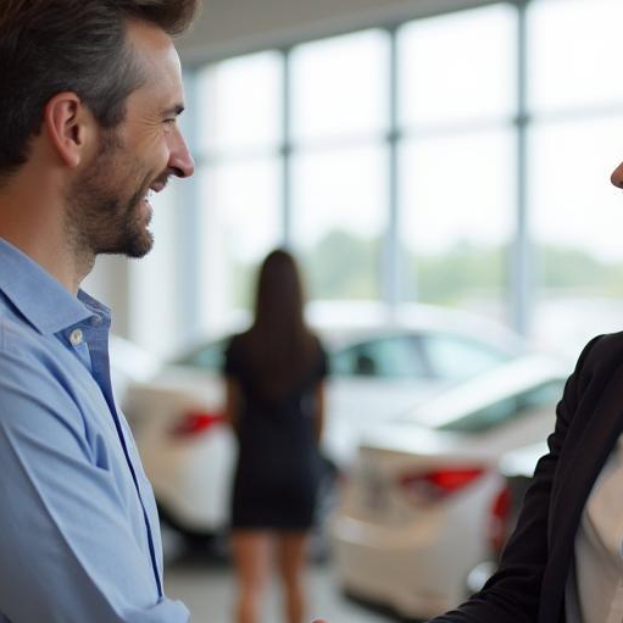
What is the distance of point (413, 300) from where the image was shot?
52.9 ft

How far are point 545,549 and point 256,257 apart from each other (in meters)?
15.5

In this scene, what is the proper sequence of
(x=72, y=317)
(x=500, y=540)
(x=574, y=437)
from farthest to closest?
(x=500, y=540) → (x=574, y=437) → (x=72, y=317)

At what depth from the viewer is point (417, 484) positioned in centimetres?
779

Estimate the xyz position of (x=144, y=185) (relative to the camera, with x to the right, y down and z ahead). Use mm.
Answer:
(-193, -145, 2107)

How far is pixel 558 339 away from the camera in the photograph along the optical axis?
1458 cm

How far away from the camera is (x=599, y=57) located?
13.9 metres

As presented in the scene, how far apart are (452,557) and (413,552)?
18cm

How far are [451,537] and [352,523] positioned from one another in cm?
68

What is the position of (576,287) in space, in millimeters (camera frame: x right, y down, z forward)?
(2110, -196, 14361)

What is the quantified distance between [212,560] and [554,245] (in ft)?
13.5

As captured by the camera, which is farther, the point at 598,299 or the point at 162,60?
the point at 598,299

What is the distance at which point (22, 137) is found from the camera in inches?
79.9

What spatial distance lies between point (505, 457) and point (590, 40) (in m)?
7.14

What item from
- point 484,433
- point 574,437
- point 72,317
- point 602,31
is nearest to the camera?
point 72,317

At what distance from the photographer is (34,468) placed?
6.03 feet

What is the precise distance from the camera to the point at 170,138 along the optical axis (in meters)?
2.15

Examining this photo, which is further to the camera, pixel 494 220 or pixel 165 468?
pixel 494 220

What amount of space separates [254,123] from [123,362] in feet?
13.5

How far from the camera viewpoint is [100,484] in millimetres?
1893

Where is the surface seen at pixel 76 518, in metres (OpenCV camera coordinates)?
(-0.24, 0.21, 1.85)

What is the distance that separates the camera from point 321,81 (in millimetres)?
16965
